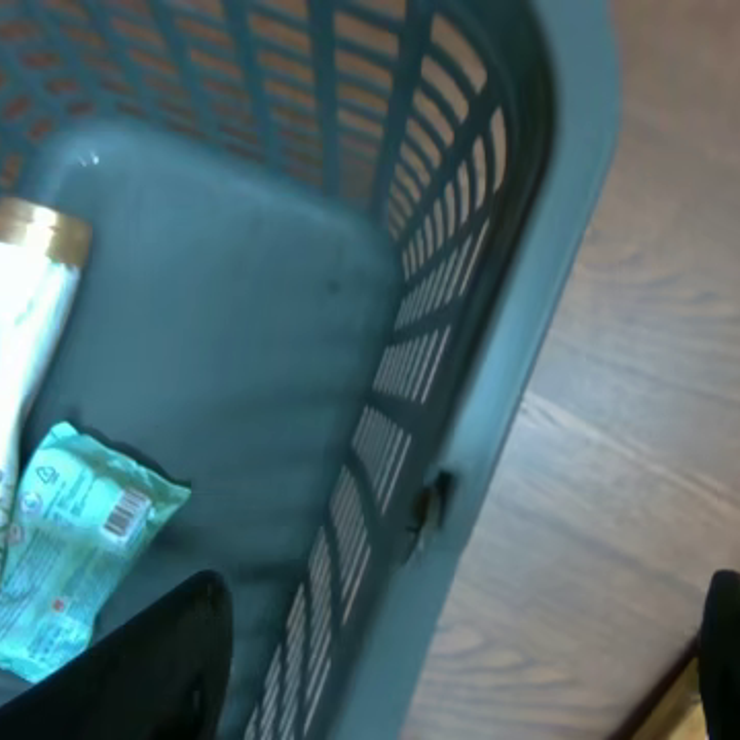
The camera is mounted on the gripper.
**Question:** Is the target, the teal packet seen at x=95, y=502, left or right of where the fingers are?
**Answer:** Pretty sure it's left.

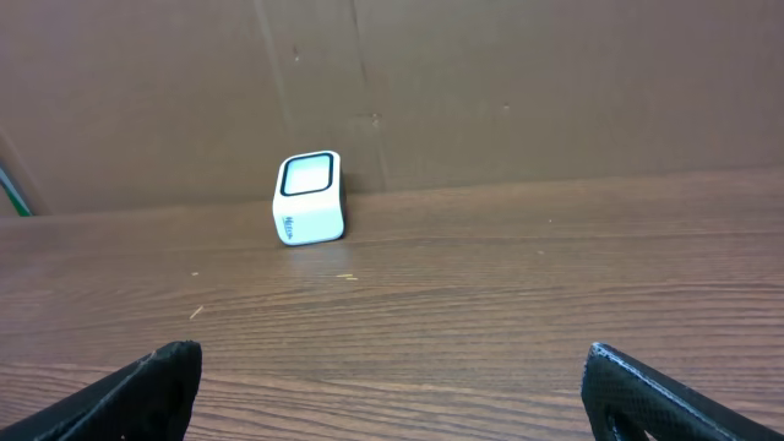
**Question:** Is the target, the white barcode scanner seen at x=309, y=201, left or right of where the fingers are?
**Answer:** Pretty sure it's left.

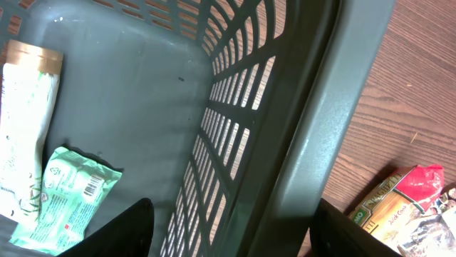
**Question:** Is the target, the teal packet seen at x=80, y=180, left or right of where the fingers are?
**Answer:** Pretty sure it's left.

